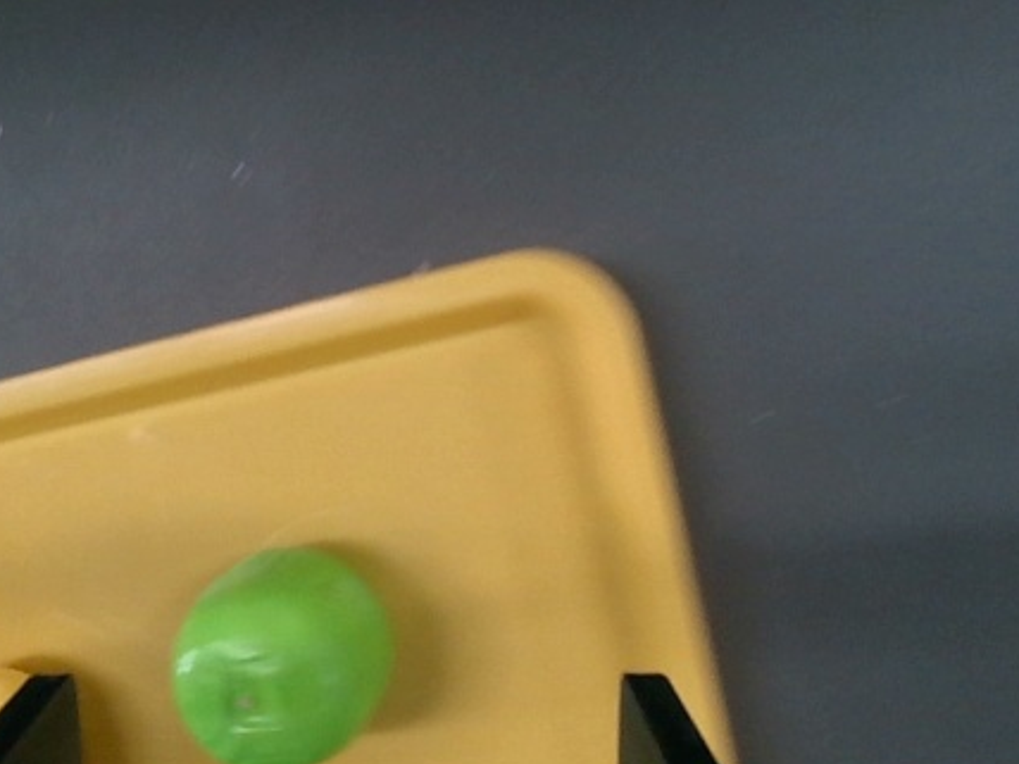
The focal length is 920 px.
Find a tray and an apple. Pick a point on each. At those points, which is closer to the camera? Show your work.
Tray: pixel (339, 405), depth ~ 34.9 cm
Apple: pixel (286, 662), depth ~ 29.0 cm
Compare the depths: 29.0 < 34.9
Closer to the camera: apple
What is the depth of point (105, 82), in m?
0.35
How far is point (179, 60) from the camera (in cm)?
34.7
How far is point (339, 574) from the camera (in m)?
0.33
